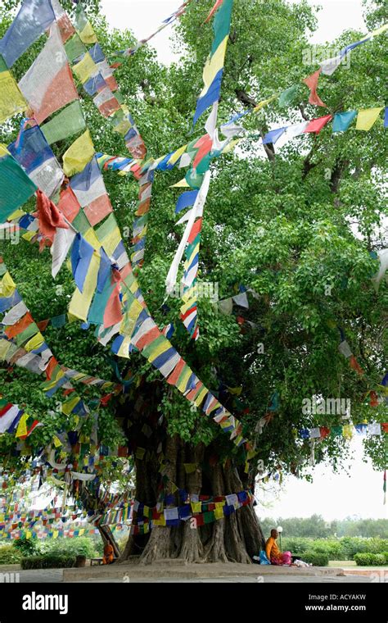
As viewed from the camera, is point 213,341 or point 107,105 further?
point 213,341

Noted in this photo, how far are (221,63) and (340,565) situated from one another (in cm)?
2148

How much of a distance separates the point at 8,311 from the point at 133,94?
5.74 m

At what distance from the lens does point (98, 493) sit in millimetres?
19688

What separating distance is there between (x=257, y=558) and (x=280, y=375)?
3.80 meters

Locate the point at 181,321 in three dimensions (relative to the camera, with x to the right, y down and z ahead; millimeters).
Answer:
(-180, 145, 9672)

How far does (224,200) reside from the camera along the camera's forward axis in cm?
1127

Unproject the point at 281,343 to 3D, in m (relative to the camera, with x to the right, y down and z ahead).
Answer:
(1.44, 0.53, 11.16)

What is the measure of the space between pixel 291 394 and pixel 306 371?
44 centimetres

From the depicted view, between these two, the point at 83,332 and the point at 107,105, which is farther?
the point at 83,332

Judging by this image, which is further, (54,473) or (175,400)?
(54,473)

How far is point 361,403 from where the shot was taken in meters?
11.8

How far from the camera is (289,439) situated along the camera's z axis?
41.9 feet

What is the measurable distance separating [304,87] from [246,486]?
7703 mm

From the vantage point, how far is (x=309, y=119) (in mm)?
12062

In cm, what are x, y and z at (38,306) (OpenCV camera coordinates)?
(-231, -8, 1014)

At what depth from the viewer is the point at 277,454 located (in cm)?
1350

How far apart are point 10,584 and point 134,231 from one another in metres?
4.73

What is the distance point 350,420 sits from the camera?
1270 centimetres

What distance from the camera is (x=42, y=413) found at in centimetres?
929

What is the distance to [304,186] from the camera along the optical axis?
1144cm

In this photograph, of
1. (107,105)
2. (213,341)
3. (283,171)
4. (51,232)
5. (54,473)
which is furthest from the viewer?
(54,473)

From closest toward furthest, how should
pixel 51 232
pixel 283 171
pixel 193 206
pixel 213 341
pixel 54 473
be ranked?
pixel 51 232
pixel 193 206
pixel 213 341
pixel 283 171
pixel 54 473
